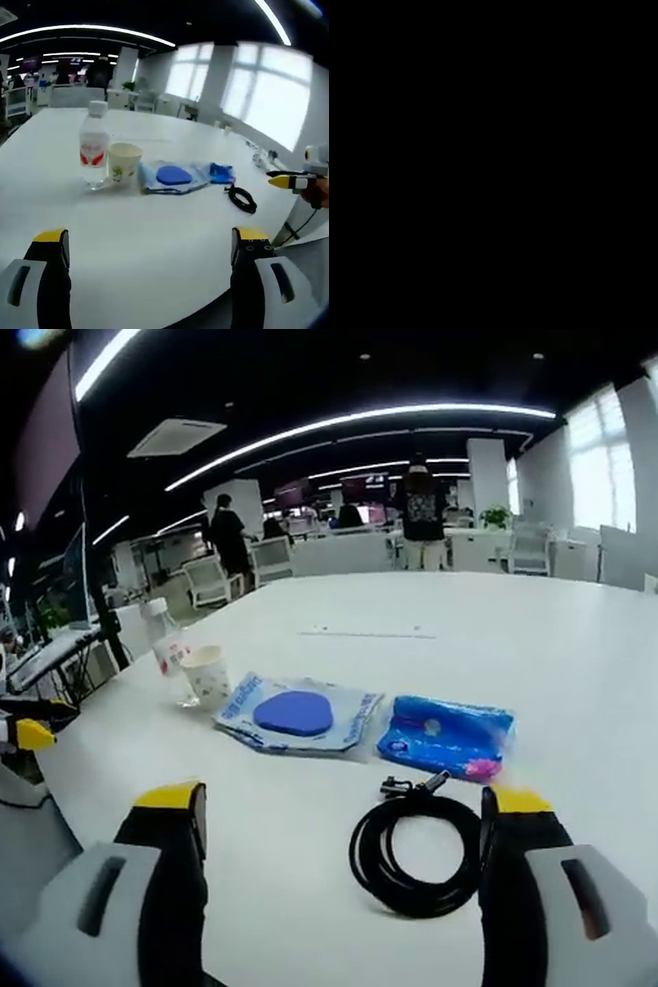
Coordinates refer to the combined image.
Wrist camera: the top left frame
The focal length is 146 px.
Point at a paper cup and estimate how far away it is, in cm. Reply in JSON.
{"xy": [122, 160], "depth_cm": 28.3}
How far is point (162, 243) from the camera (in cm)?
22.3
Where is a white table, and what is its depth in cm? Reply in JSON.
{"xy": [138, 219], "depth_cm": 25.9}
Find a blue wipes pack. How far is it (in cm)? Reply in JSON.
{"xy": [220, 173], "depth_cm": 45.5}
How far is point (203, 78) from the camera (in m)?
2.750
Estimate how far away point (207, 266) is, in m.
0.189
